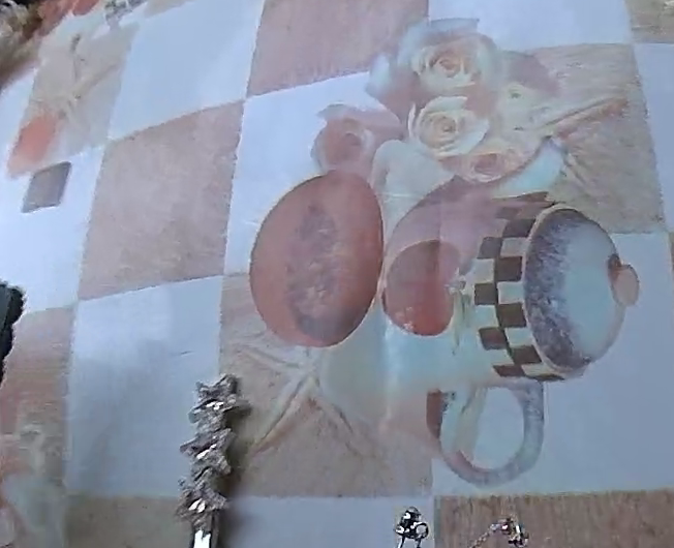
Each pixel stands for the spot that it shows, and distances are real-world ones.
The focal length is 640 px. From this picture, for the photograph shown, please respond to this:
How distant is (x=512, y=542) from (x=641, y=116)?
12.4 centimetres

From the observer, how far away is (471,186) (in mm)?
175

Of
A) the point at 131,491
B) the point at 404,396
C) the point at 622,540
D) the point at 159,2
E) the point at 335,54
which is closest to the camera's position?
the point at 622,540

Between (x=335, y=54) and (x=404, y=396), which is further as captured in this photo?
(x=335, y=54)

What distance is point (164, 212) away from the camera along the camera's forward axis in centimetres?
21.5

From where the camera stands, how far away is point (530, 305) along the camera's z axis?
15.7 centimetres

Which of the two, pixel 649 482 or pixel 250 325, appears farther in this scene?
pixel 250 325

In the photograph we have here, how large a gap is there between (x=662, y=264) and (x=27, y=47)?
1.048ft

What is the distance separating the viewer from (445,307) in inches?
6.53

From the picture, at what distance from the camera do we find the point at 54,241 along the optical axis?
9.22 inches

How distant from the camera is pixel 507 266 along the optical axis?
16.4cm

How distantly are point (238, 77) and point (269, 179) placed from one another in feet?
0.167

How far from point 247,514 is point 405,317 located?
0.228 feet

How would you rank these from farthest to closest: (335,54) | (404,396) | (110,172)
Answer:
(110,172), (335,54), (404,396)

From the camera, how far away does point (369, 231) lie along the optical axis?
18.2 centimetres

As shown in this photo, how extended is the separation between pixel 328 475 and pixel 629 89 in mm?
140

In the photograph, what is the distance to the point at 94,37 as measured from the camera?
275mm

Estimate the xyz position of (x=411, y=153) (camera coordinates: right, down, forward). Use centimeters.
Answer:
(2.1, -3.6, 18.6)

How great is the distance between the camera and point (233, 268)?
195 millimetres

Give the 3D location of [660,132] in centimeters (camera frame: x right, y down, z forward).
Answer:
(8.8, -4.4, 16.1)

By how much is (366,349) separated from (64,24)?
0.819 feet

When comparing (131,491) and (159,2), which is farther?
(159,2)

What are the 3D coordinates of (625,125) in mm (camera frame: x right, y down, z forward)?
(79, -46, 165)
